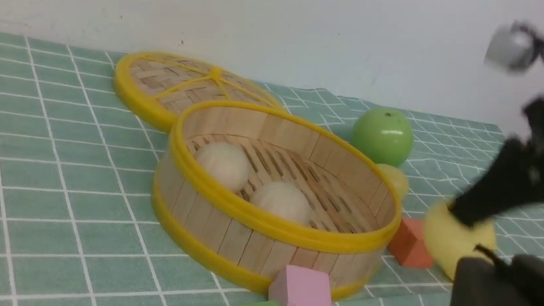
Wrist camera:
How far are pixel (187, 241) and pixel (380, 192) from each other in mm? Roughly is fine. Number only.
204
Check which of pixel (380, 192) and pixel (70, 232) is farther from the camera.
pixel (380, 192)
For this image, determine the depth of pixel (226, 253). I need it in mm. Roughly is fine. Number only.
446
What's the depth of pixel (196, 296) in this frame in mm? Roughly is fine. Number only.
420
Camera-to-pixel (482, 233) range in mm? Roughly is fine. Number only.
487
Camera distance of pixel (229, 234) in mm? Roughly is fine. Number only.
439
Would pixel (187, 241) be more than 270 mm from the camera in this shot?
yes
Could you work out the distance between pixel (229, 234) and pixel (70, 232) in mm? Roughly is fine. Number only.
114
